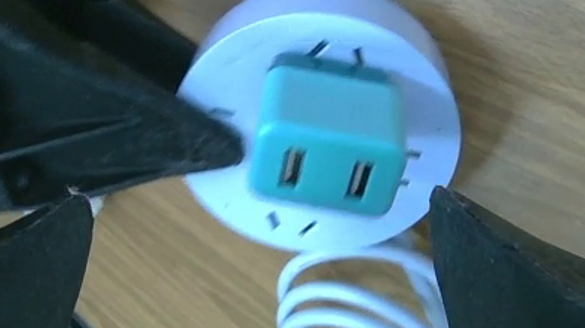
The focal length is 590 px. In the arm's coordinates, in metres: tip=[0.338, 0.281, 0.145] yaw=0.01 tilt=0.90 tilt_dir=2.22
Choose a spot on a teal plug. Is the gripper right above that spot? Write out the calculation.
Teal plug: pixel (327, 132)
Where the gripper would land: (294, 190)
Error right in the picture ≈ 0.009 m
Error up in the picture ≈ 0.017 m
Picture right, in the arm's axes = (cos(yaw), sin(yaw)) = (cos(0.01), sin(0.01)) = (1.000, 0.010)
Picture up, in the arm's axes = (-sin(yaw), cos(yaw)) = (-0.010, 1.000)
Move = error right · picture right + error up · picture up = 0.009 · (1.000, 0.010) + 0.017 · (-0.010, 1.000) = (0.009, 0.017) m
Target = tip + move = (0.338, 0.281) + (0.009, 0.017) = (0.347, 0.298) m
Distance to move = √(0.009² + 0.017²) = 0.019 m
Lined up (within 0.02 m)? 0.019 < 0.02, so yes
